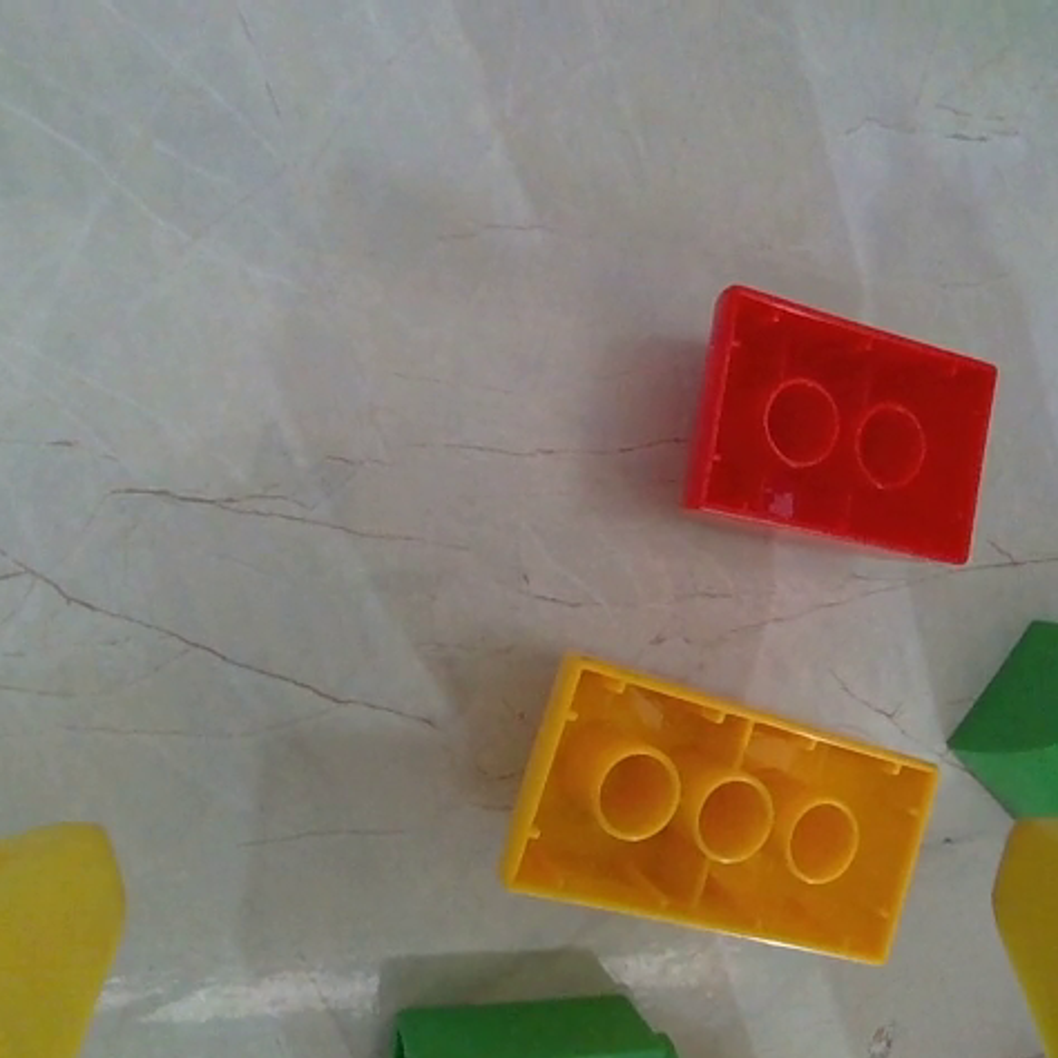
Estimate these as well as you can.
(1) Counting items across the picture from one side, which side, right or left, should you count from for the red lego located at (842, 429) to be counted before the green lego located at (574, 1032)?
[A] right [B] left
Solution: A
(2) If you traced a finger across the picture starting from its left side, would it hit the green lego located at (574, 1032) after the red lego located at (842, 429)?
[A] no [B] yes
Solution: A
